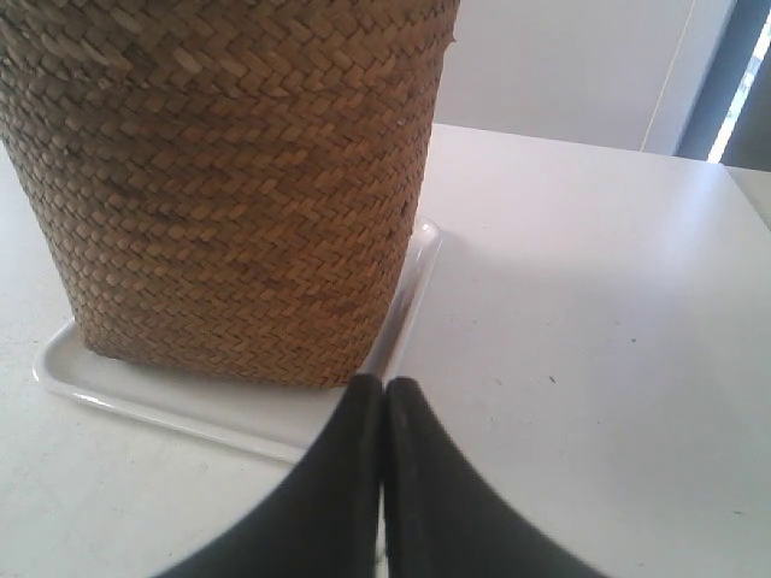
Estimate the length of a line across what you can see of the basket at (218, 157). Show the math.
Real size ≈ 18.3 cm
Edges: (27, 193), (418, 193)
Apparent size = 418 - 27 = 391 px
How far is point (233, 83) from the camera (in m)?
0.211
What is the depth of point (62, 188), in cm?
25.4
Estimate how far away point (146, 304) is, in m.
0.286
